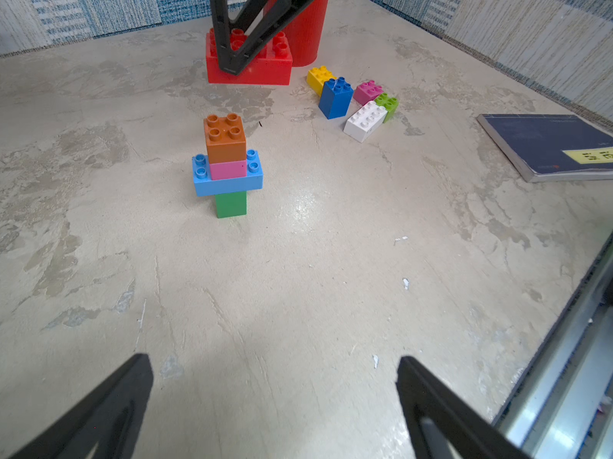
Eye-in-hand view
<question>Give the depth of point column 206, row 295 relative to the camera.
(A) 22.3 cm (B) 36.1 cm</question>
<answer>A</answer>
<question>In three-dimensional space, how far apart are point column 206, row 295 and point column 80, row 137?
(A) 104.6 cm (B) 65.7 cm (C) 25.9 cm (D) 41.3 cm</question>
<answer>C</answer>
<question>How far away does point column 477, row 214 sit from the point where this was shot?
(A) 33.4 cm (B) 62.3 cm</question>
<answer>A</answer>
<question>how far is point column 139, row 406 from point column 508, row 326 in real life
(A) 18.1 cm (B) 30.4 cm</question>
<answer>B</answer>
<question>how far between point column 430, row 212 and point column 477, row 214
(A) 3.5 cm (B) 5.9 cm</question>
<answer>B</answer>
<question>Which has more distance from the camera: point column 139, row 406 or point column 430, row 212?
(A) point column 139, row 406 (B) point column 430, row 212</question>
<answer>B</answer>
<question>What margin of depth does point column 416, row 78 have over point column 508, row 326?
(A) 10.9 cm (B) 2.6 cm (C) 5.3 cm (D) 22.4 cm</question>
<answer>D</answer>
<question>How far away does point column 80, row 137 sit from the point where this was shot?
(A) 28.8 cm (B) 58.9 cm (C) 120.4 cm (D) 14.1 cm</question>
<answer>A</answer>
